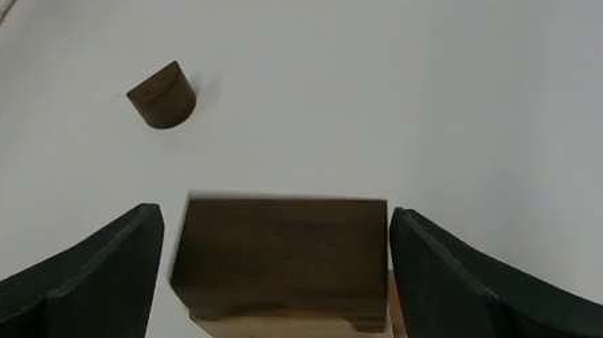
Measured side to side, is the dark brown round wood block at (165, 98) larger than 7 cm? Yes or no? No.
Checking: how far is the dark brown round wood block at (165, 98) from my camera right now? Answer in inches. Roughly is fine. 12 in.
